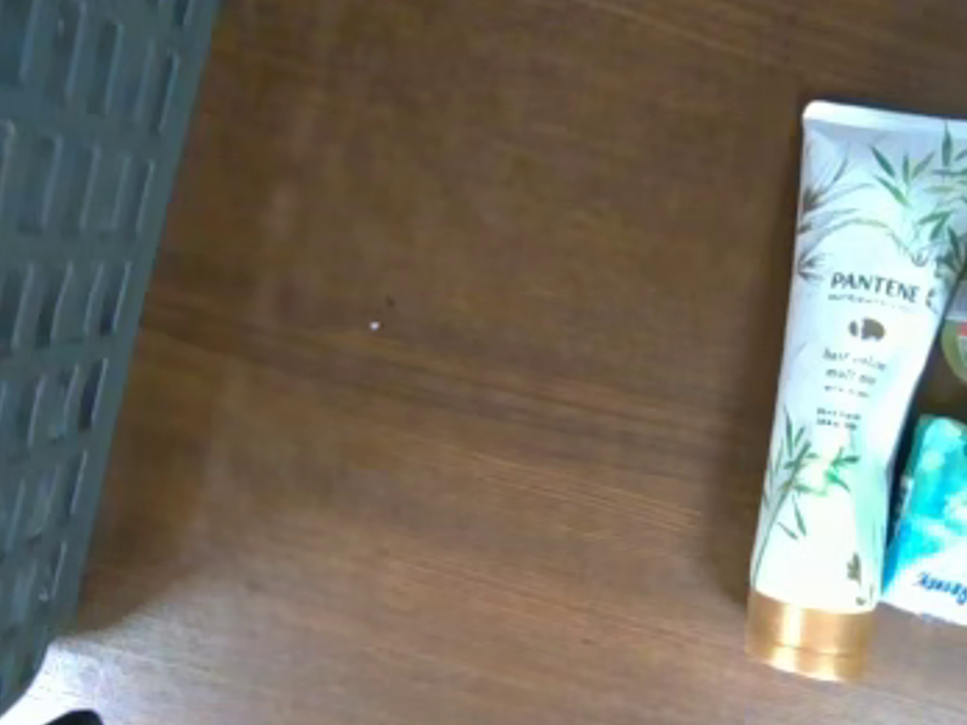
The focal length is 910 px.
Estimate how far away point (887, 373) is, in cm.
32.2
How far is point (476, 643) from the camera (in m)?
0.387
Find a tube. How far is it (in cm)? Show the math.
Pixel: (904, 170)
Edges: (841, 678), (913, 116)
Apparent span = √((913 - 841)² + (678 - 116)²) = 567 px
True span ≈ 21.0 cm
Distance from the camera = focal length × true span / apparent span = 910 × 21.0 / 567 = 33.7 cm
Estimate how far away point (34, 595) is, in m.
0.342
